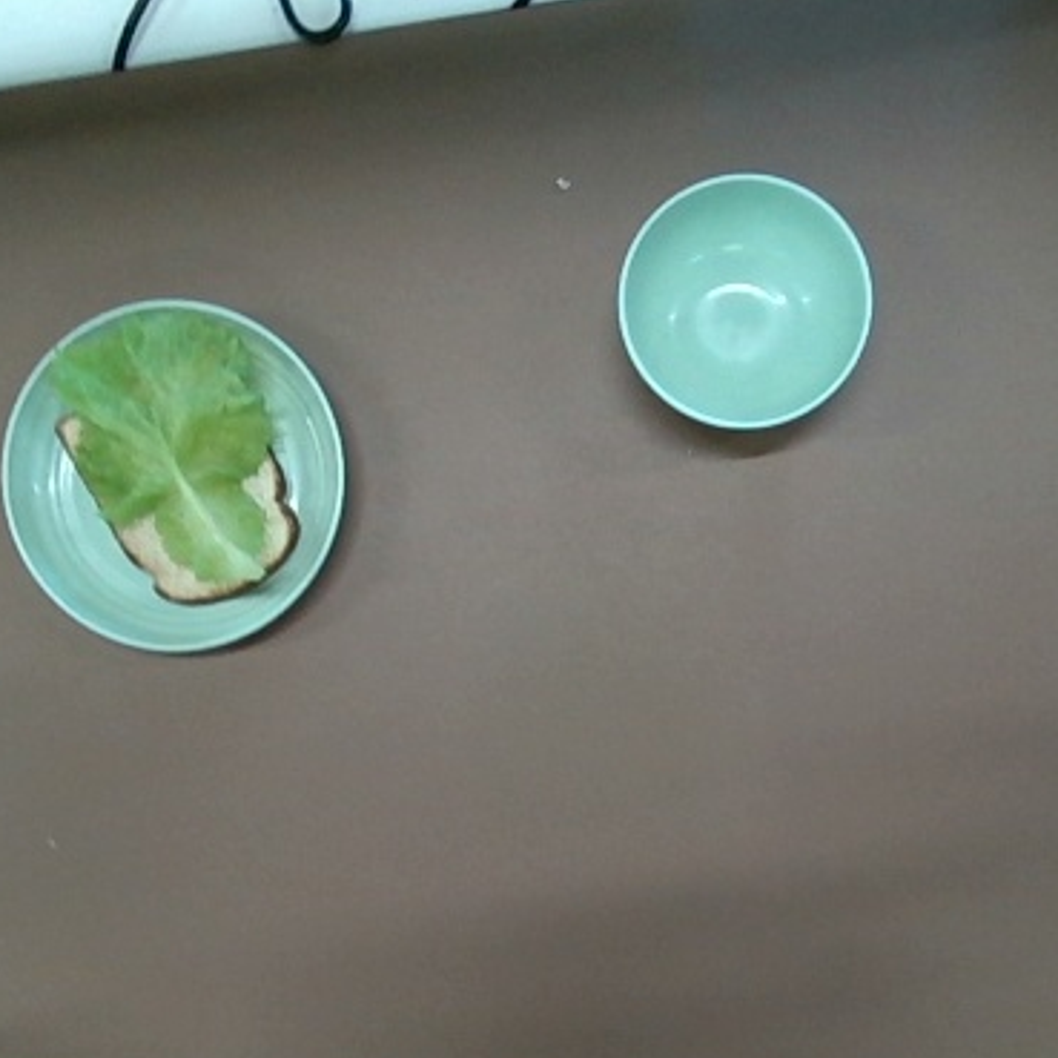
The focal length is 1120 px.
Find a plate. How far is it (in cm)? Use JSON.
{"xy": [70, 549], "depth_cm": 64.7}
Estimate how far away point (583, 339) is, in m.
0.644
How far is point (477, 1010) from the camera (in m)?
0.664
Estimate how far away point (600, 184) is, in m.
0.641
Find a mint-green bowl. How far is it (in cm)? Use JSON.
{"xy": [744, 279], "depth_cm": 62.5}
